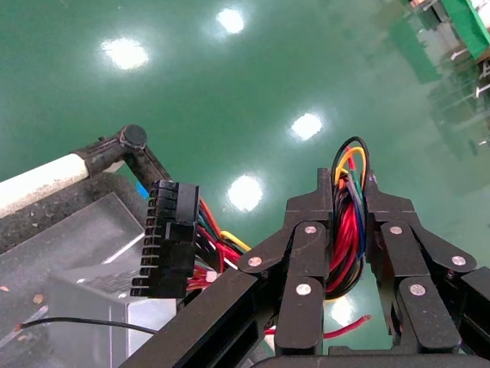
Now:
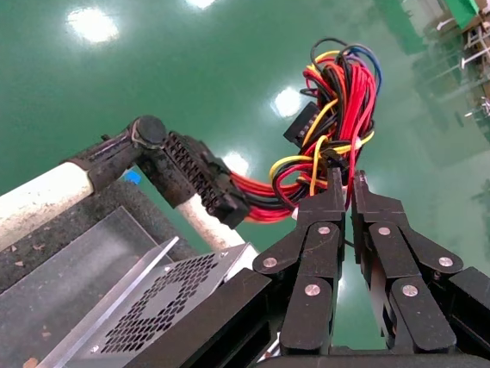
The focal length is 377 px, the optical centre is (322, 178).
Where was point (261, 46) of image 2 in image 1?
[272, 74]
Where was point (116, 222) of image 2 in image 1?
[108, 203]
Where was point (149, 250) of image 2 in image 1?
[131, 226]
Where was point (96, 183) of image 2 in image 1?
[91, 169]
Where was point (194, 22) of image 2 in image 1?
[210, 53]
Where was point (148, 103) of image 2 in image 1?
[163, 123]
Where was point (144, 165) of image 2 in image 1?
[128, 160]
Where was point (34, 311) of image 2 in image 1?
[42, 258]
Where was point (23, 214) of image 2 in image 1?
[36, 185]
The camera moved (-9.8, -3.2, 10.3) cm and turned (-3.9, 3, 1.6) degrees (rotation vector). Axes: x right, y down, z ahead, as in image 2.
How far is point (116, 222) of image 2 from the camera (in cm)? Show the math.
Match in image 1: (108, 203)
Lens distortion: small
Corrected for the turn = (108, 203) rotated by (3.9, -3, -1.6) degrees = (82, 184)
Disparity in y = 184 - 222 = -38 px
Pixels from centre = 184 - 178 = 6 px
Depth = (focal length * move down - pixels from centre * move ahead) / disparity = (377 * (-3.2) - 6 * 10.3) / (-38) = (-1206.4 - 61.8) / (-38) = -1268.2 / (-38) = 33.4 cm
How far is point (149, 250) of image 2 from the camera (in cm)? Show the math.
Match in image 1: (131, 226)
Lens distortion: small
Corrected for the turn = (131, 226) rotated by (3.9, -3, -1.6) degrees = (108, 207)
Disparity in y = 207 - 250 = -43 px
Pixels from centre = 207 - 178 = 29 px
Depth = (focal length * move down - pixels from centre * move ahead) / disparity = (377 * (-3.2) - 29 * 10.3) / (-43) = (-1206.4 - 298.7) / (-43) = -1505.1 / (-43) = 35.0 cm
